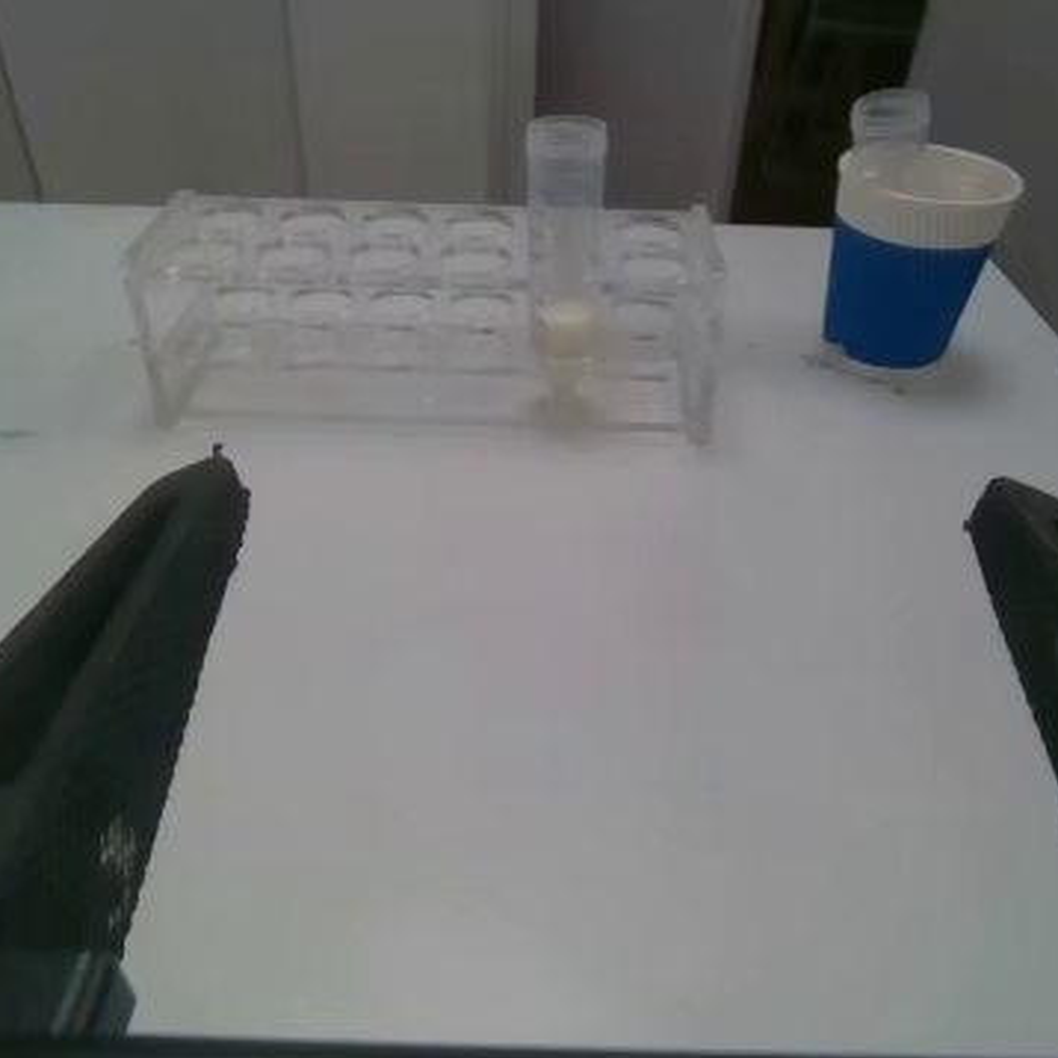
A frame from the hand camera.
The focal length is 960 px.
<question>Does a 4.6 cm opening suffice to grasp the blue paper cup across its width?</question>
<answer>No</answer>
<question>What does the blue paper cup measure lengthwise? Answer in centimetres.</question>
<answer>10</answer>
